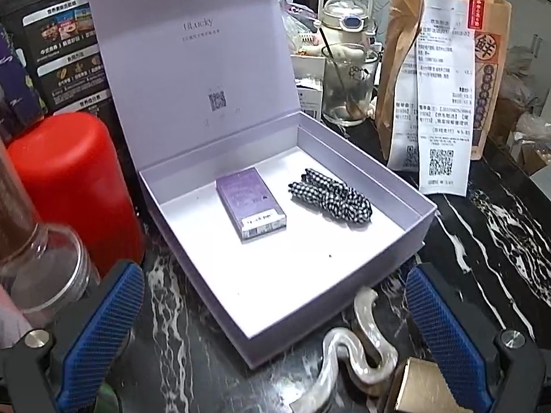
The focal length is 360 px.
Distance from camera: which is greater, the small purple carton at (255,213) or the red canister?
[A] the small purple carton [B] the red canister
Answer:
A
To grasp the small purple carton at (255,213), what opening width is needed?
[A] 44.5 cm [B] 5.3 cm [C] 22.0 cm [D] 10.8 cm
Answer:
B
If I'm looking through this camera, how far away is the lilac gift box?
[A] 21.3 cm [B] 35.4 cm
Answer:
B
